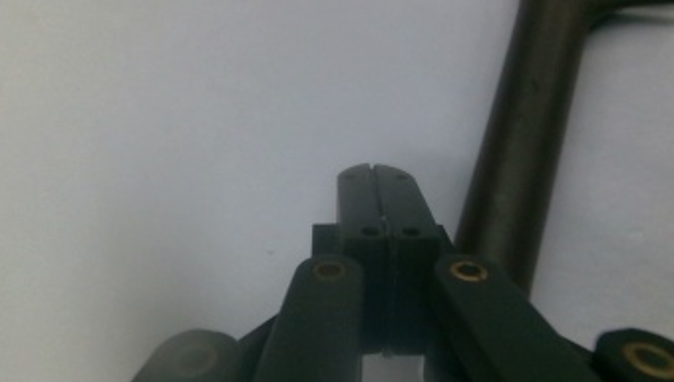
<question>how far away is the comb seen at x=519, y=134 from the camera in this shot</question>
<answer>4.5 inches</answer>
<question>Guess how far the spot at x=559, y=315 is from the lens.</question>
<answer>4.2 inches</answer>
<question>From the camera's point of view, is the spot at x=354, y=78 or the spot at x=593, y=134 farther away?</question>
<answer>the spot at x=354, y=78</answer>
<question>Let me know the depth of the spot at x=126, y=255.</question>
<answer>5.8 inches</answer>
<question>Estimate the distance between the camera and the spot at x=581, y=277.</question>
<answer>4.2 inches</answer>
